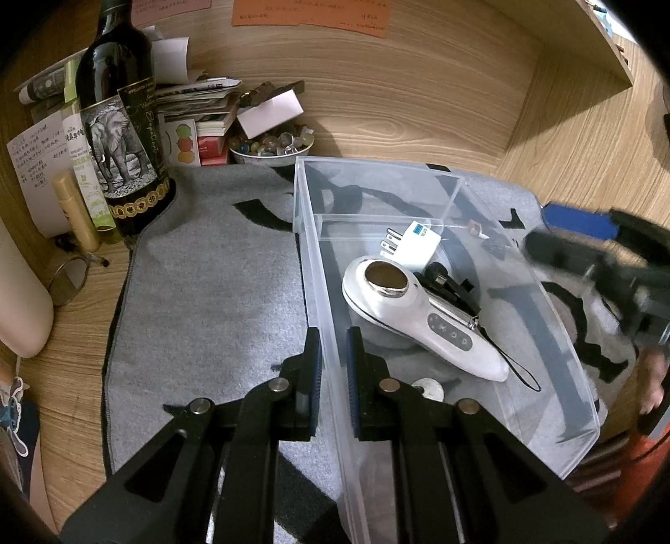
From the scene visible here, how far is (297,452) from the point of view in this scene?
12.2 centimetres

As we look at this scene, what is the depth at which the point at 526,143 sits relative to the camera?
0.353 metres

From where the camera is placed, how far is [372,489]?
0.110 meters

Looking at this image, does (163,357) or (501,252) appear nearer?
(163,357)

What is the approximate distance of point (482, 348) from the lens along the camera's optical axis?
16.1cm

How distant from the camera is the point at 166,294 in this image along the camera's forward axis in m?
0.174

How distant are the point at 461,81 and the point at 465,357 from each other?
0.420 meters

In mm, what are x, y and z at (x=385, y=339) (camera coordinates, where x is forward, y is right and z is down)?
(179, 37, 50)

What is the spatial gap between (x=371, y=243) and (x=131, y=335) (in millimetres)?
226

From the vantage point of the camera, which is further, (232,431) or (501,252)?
(501,252)

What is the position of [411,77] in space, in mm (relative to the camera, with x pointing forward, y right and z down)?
(296, 117, -293)

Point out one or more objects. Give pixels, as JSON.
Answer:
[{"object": "clear bin", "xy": [557, 329]}]

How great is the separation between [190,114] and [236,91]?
118 millimetres

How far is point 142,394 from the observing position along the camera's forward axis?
12.2cm

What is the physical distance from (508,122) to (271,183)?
1.557ft

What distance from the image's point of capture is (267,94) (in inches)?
9.05

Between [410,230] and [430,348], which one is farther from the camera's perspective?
[410,230]

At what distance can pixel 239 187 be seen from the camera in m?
0.253
